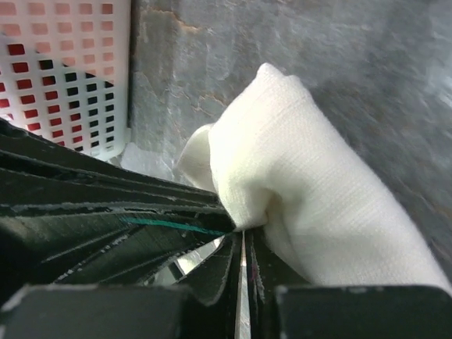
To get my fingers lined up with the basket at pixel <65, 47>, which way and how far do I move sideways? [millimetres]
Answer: 111 mm left
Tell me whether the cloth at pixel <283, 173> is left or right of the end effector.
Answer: Right
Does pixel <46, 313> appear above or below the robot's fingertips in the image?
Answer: Below
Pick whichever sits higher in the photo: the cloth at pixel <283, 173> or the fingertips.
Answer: The cloth at pixel <283, 173>
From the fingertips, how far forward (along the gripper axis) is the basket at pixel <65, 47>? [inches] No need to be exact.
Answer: About 4 in
